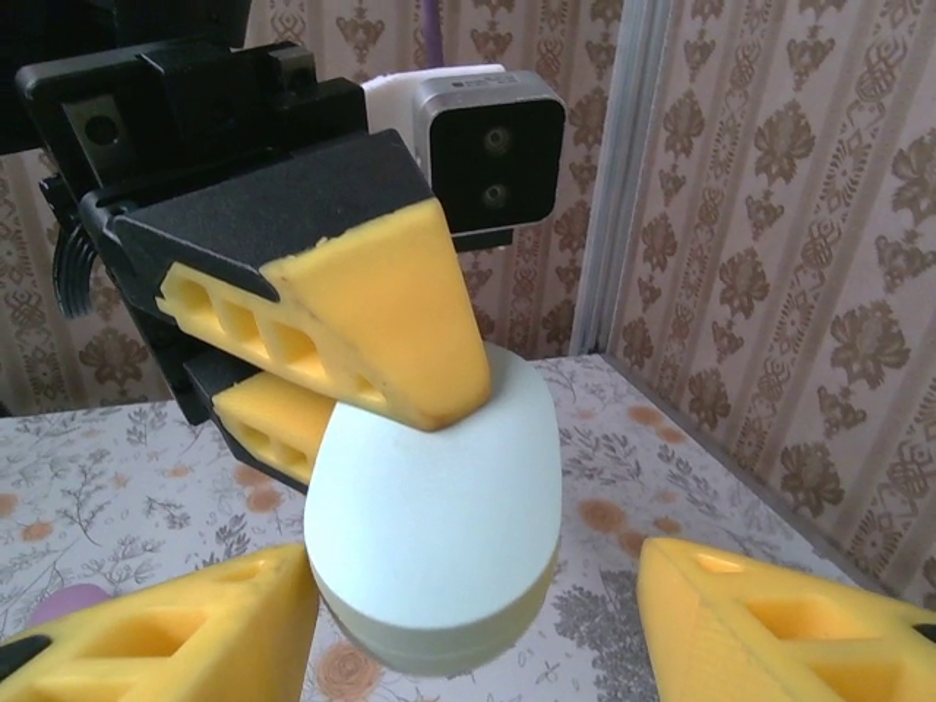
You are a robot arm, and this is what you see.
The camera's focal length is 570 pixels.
Getting the TCP in line with the case seen at 440,512 takes 0.6 cm left and 1.5 cm up.
